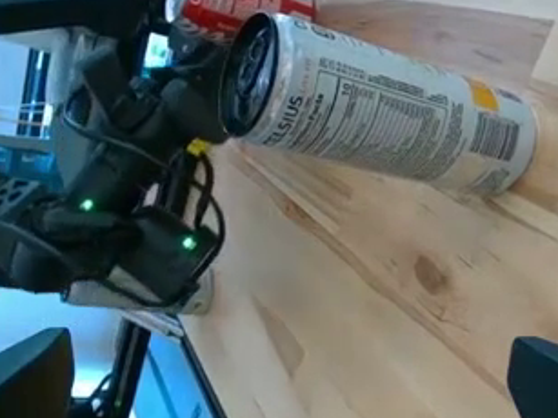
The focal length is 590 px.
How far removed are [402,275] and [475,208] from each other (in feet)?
0.228

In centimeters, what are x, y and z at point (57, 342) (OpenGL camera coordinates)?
(-3.7, -2.2, -9.5)

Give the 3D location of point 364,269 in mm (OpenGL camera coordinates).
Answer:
(60, -44, -423)

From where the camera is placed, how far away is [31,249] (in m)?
0.421

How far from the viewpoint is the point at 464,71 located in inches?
14.57

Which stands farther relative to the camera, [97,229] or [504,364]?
[97,229]

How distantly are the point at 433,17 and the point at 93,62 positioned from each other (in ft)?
0.836

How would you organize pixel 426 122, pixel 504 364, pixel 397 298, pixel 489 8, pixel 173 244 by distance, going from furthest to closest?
1. pixel 173 244
2. pixel 397 298
3. pixel 489 8
4. pixel 504 364
5. pixel 426 122

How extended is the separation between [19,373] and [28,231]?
0.371 metres

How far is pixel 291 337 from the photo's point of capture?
49.5cm

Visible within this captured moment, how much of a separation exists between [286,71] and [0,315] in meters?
3.344

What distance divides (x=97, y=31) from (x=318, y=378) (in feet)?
1.416

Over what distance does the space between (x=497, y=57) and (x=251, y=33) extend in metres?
0.157

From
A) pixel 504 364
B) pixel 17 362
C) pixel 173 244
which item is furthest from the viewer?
pixel 173 244

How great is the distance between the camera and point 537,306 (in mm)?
297

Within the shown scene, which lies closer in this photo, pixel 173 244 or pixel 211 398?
pixel 173 244

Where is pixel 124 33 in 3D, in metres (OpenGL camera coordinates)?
(-0.169, 0.190, -0.649)

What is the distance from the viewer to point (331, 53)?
256 mm

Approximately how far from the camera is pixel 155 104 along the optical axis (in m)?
0.465

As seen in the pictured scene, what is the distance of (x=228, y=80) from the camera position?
0.927ft

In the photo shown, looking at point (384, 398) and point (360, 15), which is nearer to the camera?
point (384, 398)

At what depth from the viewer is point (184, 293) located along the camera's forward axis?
0.488 m

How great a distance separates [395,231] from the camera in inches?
15.84
